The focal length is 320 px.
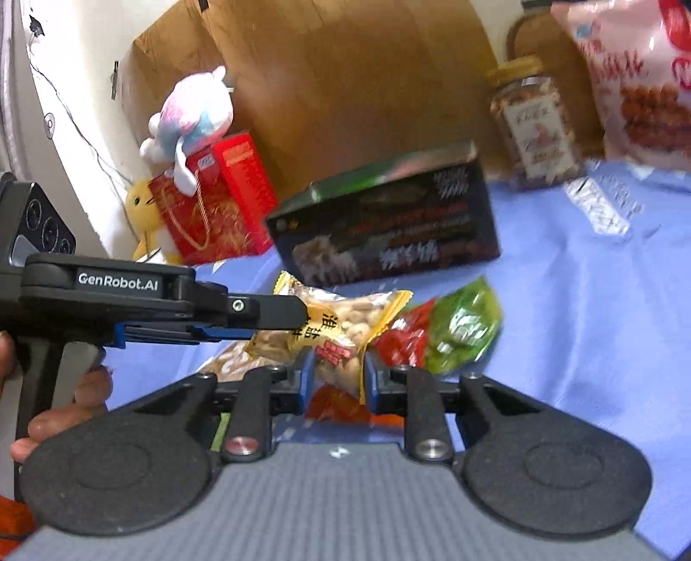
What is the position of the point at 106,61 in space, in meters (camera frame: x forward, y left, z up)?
(0.487, 0.558, 0.515)

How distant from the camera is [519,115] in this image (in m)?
0.282

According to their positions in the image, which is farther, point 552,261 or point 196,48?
point 196,48

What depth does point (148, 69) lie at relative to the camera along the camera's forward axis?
481mm

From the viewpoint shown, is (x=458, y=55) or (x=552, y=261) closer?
(x=552, y=261)

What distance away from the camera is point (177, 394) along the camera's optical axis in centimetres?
7.5

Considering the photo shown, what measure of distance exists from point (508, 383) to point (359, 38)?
45.1 cm

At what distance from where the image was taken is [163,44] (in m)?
0.441

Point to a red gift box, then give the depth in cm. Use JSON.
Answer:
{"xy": [215, 207], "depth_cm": 47.5}

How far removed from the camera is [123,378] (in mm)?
305

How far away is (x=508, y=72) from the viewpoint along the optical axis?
269mm

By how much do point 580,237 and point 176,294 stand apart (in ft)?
0.827

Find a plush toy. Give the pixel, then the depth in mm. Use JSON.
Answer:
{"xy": [194, 116], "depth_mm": 394}

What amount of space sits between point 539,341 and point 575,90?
1.231 ft

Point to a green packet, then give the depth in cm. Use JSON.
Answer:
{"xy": [462, 330], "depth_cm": 17.1}

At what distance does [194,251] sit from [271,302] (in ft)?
1.542

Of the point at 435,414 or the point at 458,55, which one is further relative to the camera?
the point at 458,55

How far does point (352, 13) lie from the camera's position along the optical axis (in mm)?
339

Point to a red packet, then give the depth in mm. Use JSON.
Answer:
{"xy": [404, 340], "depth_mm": 166}

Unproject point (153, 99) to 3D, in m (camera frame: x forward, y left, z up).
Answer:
(0.521, 0.387, 0.369)

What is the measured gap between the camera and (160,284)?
0.105 m
